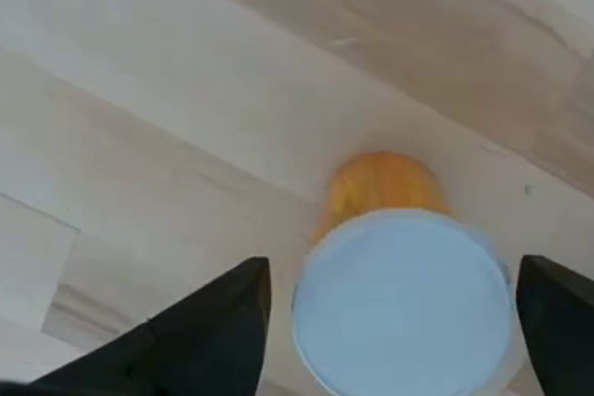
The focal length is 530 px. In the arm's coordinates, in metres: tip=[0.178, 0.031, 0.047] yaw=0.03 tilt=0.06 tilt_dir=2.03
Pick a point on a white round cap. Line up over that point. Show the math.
White round cap: at (403, 309)
Spot straight below the gripper: (396, 277)
Error right in the picture ≈ 0.001 m
Error up in the picture ≈ -0.003 m
Picture right, in the arm's axes = (cos(yaw), sin(yaw)) = (cos(0.03), sin(0.03)) = (1.000, 0.030)
Picture up, in the arm's axes = (-sin(yaw), cos(yaw)) = (-0.030, 1.000)
Move = error right × picture right + error up × picture up = 0.001 × (1.000, 0.030) + (-0.003) × (-0.030, 1.000) = (0.001, -0.003) m
Target = tip + move = (0.178, 0.031) + (0.001, -0.003) = (0.179, 0.028) m
Distance to move = √(0.001² + (-0.003)²) = 0.003 m
Lined up to begin with (within 0.02 m)? 0.003 < 0.02, so yes
